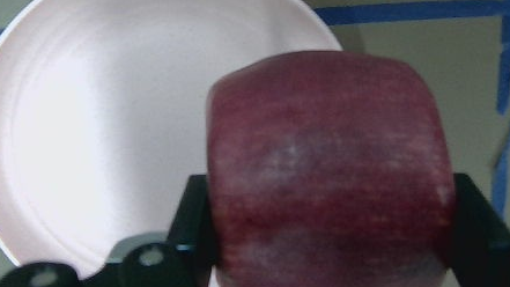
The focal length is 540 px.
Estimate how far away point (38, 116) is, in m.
0.277
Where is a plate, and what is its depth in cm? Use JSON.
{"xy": [86, 124], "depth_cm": 28.3}
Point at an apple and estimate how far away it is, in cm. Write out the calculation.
Position in the image: (332, 186)
Opposite edges: (208, 187), (452, 180)
Apparent size = √((452 − 208)² + (187 − 180)²) = 244 px
True size ≈ 6.1 cm
Distance from the camera = focal length × true size ÷ apparent size = 540 × 6.1 ÷ 244 = 13.5 cm
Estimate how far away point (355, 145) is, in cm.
13.0
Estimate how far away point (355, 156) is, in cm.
12.9
